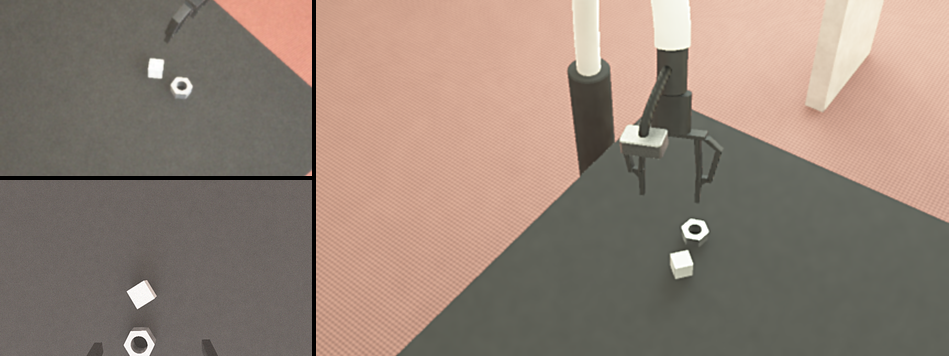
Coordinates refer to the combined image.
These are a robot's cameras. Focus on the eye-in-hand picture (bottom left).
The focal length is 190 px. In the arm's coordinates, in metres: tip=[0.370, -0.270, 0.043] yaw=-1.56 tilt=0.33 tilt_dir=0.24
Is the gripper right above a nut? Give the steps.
Nut: pixel (134, 348)
Where the gripper would land: (163, 312)
Error right in the picture ≈ -0.044 m
Error up in the picture ≈ -0.049 m
Picture right, in the arm's axes = (cos(yaw), sin(yaw)) = (cos(-1.56), sin(-1.56)) = (0.011, -1.000)
Picture up, in the arm's axes = (-sin(yaw), cos(yaw)) = (1.000, 0.011)
Move = error right · picture right + error up · picture up = -0.044 · (0.011, -1.000) + (-0.049) · (1.000, 0.011) = (-0.049, 0.043) m
Target = tip + move = (0.370, -0.270) + (-0.049, 0.043) = (0.321, -0.227) m
Distance to move = √((-0.049)² + 0.043²) = 0.065 m
Lined up (within 0.02 m)? 0.065 ≥ 0.02, so no
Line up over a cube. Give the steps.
Cube: pixel (142, 294)
Where the gripper would land: (163, 312)
Error right in the picture ≈ -0.026 m
Error up in the picture ≈ 0.031 m
Picture right, in the arm's axes = (cos(yaw), sin(yaw)) = (cos(-1.56), sin(-1.56)) = (0.011, -1.000)
Picture up, in the arm's axes = (-sin(yaw), cos(yaw)) = (1.000, 0.011)
Move = error right · picture right + error up · picture up = -0.026 · (0.011, -1.000) + 0.031 · (1.000, 0.011) = (0.031, 0.026) m
Target = tip + move = (0.370, -0.270) + (0.031, 0.026) = (0.401, -0.244) m
Distance to move = √(0.031² + 0.026²) = 0.040 m
Already lined up (within 0.02 m)? 0.040 ≥ 0.02, so no
